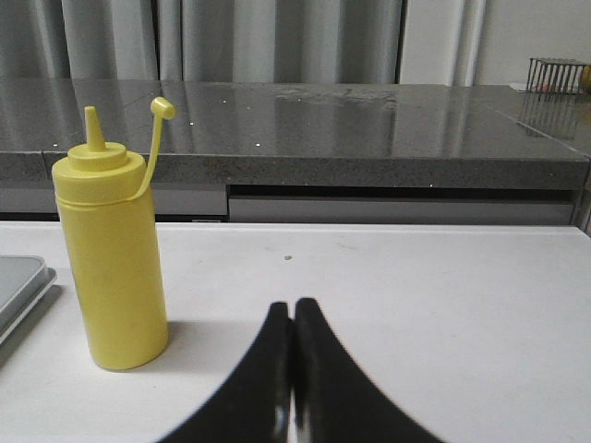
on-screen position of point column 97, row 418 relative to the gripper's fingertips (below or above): Below.
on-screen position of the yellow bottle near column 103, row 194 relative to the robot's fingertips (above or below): Above.
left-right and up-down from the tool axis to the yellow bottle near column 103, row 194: 0.129 meters left / 0.025 meters down.
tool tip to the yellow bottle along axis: 0.188 meters.
